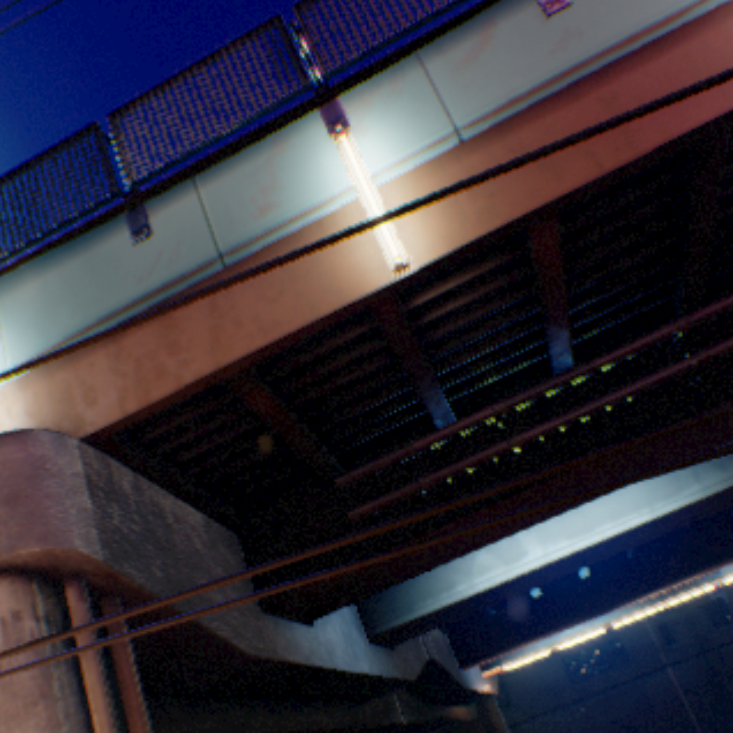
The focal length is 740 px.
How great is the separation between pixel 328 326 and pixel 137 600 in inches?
140

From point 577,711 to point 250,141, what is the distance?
4398 cm

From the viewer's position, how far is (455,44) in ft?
28.5

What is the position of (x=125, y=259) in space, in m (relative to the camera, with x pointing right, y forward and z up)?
(-2.74, 8.84, 1.13)

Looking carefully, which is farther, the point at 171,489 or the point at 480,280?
the point at 171,489

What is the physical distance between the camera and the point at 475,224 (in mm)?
7688

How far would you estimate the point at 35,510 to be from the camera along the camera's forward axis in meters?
6.91

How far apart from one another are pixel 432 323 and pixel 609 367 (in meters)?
2.82

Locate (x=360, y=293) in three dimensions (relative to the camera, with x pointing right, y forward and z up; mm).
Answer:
(-55, 7747, 661)

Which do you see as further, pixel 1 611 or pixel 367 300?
pixel 367 300

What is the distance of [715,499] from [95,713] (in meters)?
12.7

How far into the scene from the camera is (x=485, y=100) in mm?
8247

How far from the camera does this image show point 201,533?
9591 mm

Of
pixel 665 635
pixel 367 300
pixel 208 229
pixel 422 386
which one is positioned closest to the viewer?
pixel 367 300

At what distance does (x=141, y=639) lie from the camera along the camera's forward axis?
817cm

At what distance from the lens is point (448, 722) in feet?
88.8

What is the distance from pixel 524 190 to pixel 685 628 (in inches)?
1728

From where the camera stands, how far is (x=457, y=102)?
834cm

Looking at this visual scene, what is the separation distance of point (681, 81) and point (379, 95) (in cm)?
304

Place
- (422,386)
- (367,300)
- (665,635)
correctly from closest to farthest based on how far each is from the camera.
1. (367,300)
2. (422,386)
3. (665,635)

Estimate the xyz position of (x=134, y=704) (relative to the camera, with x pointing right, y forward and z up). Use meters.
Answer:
(-2.31, 6.83, -3.35)

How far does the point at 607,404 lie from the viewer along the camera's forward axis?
9685 mm
